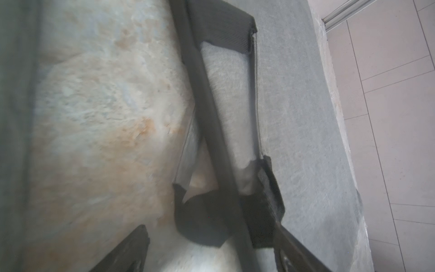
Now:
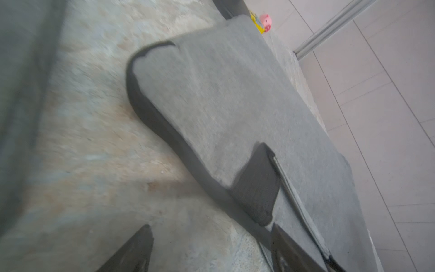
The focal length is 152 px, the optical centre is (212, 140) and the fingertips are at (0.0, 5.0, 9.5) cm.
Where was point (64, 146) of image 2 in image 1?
[62, 193]
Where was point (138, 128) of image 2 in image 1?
[144, 154]
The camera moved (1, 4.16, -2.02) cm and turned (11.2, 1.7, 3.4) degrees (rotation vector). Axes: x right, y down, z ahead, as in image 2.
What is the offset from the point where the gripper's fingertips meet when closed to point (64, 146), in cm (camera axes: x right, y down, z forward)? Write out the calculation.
Same point in image 1: (62, 193)
Lens distortion: small
Corrected for the turn = (62, 193) rotated by (-11.2, -1.7, -3.4) degrees = (41, 242)
Disparity in y = 242 − 146 = 96 px
Pixels from centre = 242 − 140 = 102 px
Depth = (focal length × move down − pixels from centre × move ahead) ÷ disparity = (152 × 4.16 − 102 × (-2.02)) ÷ 96 = (632.32 − (-206.04)) ÷ 96 = 838.36 ÷ 96 = 8.7 cm
Right of the camera = (x − centre x) × depth ÷ focal length = (64 − 212) × 8.7 ÷ 152 = -8.5 cm
Down from the camera = (y − centre y) × depth ÷ focal length = (146 − 140) × 8.7 ÷ 152 = 0.3 cm
Offset = (right, down, depth) − fingertips = (-8.5, 0.3, 8.7) − (0.0, 5.0, 9.5) = (-8.5, -4.7, -0.8) cm
Between the fingers? no
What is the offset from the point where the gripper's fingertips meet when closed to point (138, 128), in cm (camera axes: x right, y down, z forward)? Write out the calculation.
Same point in image 1: (144, 154)
Lens distortion: small
Corrected for the turn = (144, 154) rotated by (-11.2, -1.7, -3.4) degrees = (137, 190)
Disparity in y = 190 − 128 = 62 px
Pixels from centre = 190 − 140 = 50 px
Depth = (focal length × move down − pixels from centre × move ahead) ÷ disparity = (152 × 4.16 − 50 × (-2.02)) ÷ 62 = (632.32 − (-101)) ÷ 62 = 733.32 ÷ 62 = 11.8 cm
Right of the camera = (x − centre x) × depth ÷ focal length = (138 − 212) × 11.8 ÷ 152 = -5.7 cm
Down from the camera = (y − centre y) × depth ÷ focal length = (128 − 140) × 11.8 ÷ 152 = -0.9 cm
Offset = (right, down, depth) − fingertips = (-5.7, -0.9, 11.8) − (0.0, 5.0, 9.5) = (-5.7, -5.9, 2.3) cm
Between the fingers? no
